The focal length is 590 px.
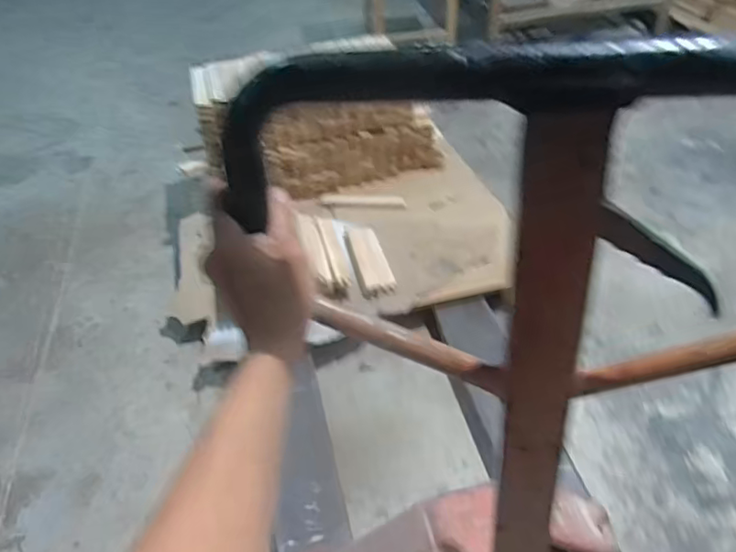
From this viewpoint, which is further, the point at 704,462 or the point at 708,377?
the point at 708,377

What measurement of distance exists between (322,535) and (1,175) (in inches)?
80.07

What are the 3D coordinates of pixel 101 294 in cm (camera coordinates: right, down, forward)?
(-84.1, 5.9, 187.2)

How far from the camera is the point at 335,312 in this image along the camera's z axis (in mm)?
423

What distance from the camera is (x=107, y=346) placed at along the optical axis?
5.665ft

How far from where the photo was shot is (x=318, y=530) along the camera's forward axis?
1286mm

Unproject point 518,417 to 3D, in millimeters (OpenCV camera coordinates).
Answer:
(113, 107, 448)

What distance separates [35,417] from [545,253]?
1.609 metres

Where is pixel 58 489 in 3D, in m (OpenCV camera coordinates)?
(-0.760, 0.522, 1.466)

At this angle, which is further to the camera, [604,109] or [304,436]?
[304,436]

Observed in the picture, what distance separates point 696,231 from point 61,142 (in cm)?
253.7

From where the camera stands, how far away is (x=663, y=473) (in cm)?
140.0

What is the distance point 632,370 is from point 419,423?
3.562 feet

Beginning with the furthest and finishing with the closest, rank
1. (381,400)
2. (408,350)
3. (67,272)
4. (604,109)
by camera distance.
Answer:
(67,272) > (381,400) > (408,350) > (604,109)

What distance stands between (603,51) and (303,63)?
5.88 inches

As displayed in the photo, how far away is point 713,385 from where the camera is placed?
1.559 metres

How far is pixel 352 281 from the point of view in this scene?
1691 mm

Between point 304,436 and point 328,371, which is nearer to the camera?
point 304,436

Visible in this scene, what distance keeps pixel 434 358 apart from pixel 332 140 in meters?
1.597

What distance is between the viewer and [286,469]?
1.323 metres

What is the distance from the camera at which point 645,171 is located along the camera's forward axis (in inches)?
87.75

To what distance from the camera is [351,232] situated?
1.839m

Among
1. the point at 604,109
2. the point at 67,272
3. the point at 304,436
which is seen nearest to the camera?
the point at 604,109
